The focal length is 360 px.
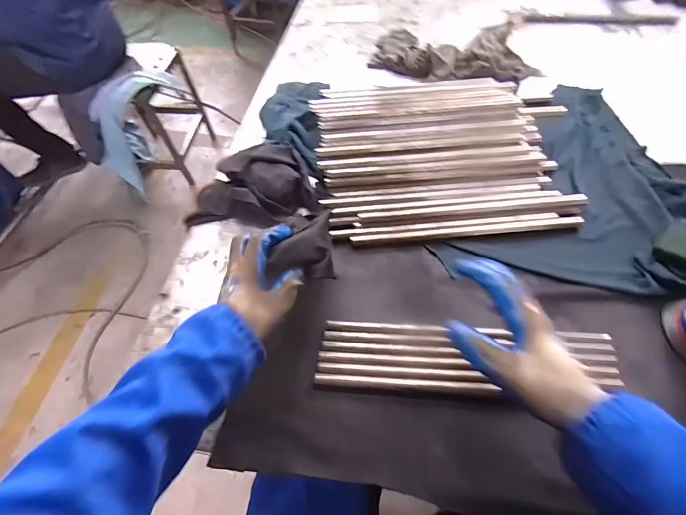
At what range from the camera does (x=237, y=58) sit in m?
2.33

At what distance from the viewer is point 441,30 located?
0.92m

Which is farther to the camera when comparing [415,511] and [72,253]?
[72,253]

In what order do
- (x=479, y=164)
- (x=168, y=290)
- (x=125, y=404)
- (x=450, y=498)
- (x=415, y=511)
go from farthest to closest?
(x=415, y=511) > (x=479, y=164) > (x=168, y=290) > (x=450, y=498) > (x=125, y=404)

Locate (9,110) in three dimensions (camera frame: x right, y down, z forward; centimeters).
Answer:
(-132.6, -58.4, 143.0)

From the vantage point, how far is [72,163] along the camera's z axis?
5.370 ft

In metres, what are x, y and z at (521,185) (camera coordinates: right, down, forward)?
(0.282, -0.114, 0.569)

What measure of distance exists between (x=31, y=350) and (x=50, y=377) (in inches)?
4.53

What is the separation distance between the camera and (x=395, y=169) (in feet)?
2.00

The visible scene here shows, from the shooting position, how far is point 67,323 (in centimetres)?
131.4

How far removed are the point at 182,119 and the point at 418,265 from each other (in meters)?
1.89

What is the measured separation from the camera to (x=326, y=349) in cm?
45.5

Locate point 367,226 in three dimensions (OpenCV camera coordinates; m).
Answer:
(0.039, -0.048, 0.566)

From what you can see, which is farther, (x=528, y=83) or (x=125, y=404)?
(x=528, y=83)

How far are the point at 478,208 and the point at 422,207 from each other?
0.279 ft

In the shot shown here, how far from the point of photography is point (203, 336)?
33.8cm

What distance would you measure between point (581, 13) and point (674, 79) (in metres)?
0.28

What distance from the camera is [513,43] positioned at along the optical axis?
884 millimetres

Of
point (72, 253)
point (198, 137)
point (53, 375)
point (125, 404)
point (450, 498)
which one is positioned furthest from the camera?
point (198, 137)

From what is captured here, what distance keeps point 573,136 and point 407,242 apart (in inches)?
14.94

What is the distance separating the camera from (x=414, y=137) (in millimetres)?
623

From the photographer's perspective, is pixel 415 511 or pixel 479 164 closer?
pixel 479 164

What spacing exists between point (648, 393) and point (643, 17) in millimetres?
936
